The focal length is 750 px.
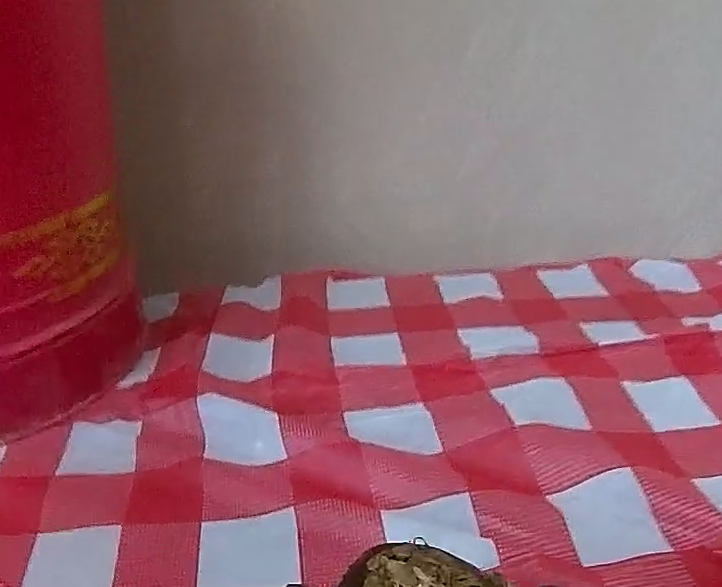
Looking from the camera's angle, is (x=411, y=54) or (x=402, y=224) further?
(x=402, y=224)

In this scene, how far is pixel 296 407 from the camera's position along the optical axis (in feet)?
0.88

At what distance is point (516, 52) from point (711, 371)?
0.631 feet

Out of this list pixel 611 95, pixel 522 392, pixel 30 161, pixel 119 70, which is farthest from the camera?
pixel 611 95

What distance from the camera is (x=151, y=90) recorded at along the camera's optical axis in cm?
36.1

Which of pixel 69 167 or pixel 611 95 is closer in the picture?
pixel 69 167

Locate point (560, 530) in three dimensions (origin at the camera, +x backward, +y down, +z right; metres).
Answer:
(-0.203, 0.068, 0.058)

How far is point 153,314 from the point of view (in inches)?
13.83

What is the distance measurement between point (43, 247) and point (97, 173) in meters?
0.04

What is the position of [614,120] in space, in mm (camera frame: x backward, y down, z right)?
(-391, -99, 137)

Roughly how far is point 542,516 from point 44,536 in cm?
15.4

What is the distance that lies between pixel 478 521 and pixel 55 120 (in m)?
0.20

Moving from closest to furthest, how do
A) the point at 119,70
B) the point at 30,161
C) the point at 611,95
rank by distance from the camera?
1. the point at 30,161
2. the point at 119,70
3. the point at 611,95

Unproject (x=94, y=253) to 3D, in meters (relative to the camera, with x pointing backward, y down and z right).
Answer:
(-0.281, -0.018, -0.104)

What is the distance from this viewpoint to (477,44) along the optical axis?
0.37 meters

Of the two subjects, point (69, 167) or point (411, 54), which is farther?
point (411, 54)

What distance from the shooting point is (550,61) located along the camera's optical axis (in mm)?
376

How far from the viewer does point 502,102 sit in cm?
38.3

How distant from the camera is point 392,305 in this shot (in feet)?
1.14

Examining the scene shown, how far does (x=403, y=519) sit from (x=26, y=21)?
20.8 cm

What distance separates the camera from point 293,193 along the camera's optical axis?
38.9 centimetres

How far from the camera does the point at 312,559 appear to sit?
199 millimetres

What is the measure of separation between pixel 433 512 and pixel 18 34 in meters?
0.21
